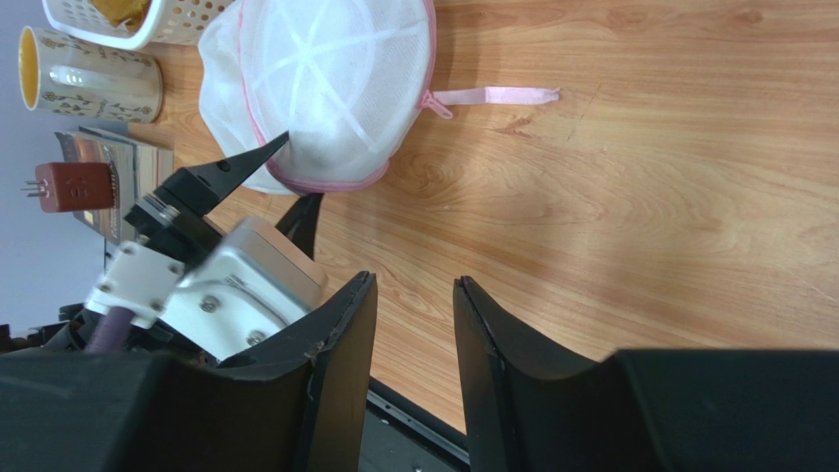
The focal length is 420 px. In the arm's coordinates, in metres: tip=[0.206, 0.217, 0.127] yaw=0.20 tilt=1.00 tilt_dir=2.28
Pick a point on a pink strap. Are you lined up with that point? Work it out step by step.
Pink strap: pixel (514, 96)
Where the gripper would land if lowered vertically: (538, 254)
Offset right in the image: about -0.015 m
Offset up in the image: about 0.092 m
Image right, in the arm's axes = (cos(yaw), sin(yaw)) = (cos(0.20), sin(0.20)) = (0.980, 0.199)
Image up, in the arm's axes = (-sin(yaw), cos(yaw)) = (-0.199, 0.980)
Move = offset right * image right + offset up * image up = -0.015 * (0.980, 0.199) + 0.092 * (-0.199, 0.980) = (-0.033, 0.087) m
New position = tip + move = (0.206, 0.217) + (-0.033, 0.087) = (0.173, 0.304) m
Distance to move = sqrt((-0.033)^2 + 0.087^2) = 0.093 m
Lined up (within 0.02 m)? 0.093 >= 0.02, so no
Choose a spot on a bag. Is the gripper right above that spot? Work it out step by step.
Bag: pixel (318, 64)
Where the gripper would land if lowered vertically: (538, 254)
Offset right in the image: about -0.115 m
Offset up in the image: about 0.115 m
Image right, in the arm's axes = (cos(yaw), sin(yaw)) = (cos(0.20), sin(0.20)) = (0.980, 0.199)
Image up, in the arm's axes = (-sin(yaw), cos(yaw)) = (-0.199, 0.980)
Move = offset right * image right + offset up * image up = -0.115 * (0.980, 0.199) + 0.115 * (-0.199, 0.980) = (-0.136, 0.090) m
New position = tip + move = (0.206, 0.217) + (-0.136, 0.090) = (0.070, 0.307) m
Distance to move = sqrt((-0.136)^2 + 0.090^2) = 0.163 m
Lined up (within 0.02 m)? 0.163 >= 0.02, so no
